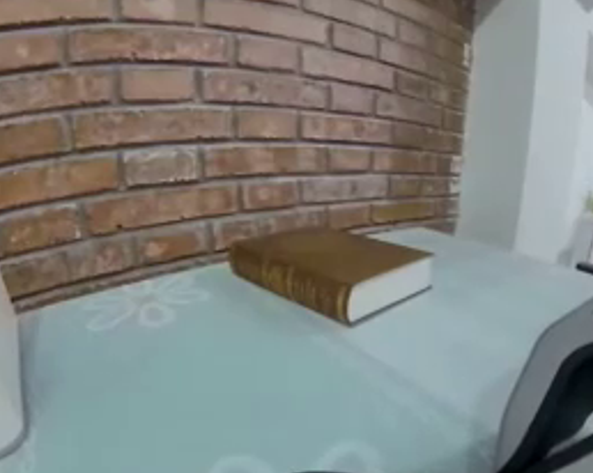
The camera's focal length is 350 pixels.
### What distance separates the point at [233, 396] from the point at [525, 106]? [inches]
35 in

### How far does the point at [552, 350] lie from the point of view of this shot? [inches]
5 in

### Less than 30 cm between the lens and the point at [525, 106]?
no

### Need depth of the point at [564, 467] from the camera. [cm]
9 cm

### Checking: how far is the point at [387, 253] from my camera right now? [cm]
41 cm

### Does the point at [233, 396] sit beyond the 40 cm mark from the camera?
no

